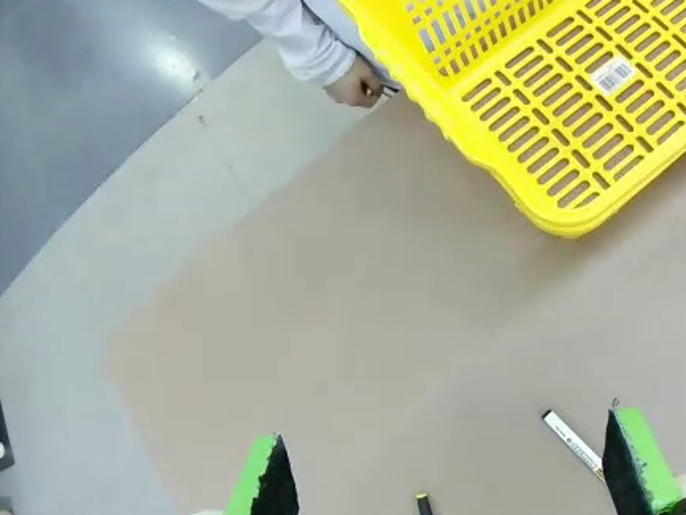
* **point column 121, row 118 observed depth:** 1.99 m
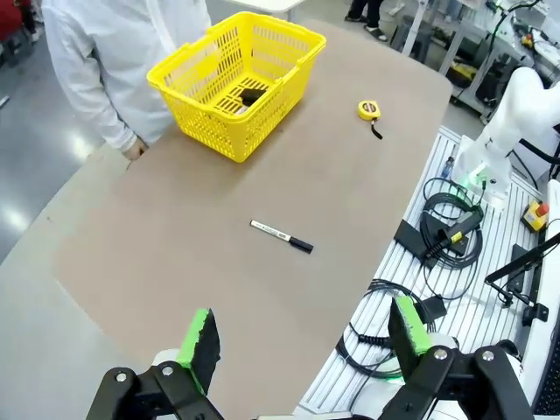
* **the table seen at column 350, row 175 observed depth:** 0.72 m
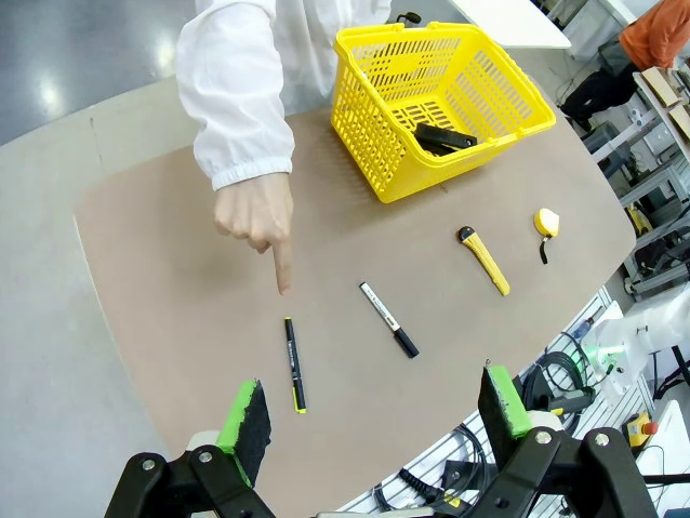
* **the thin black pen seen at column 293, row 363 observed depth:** 0.52 m
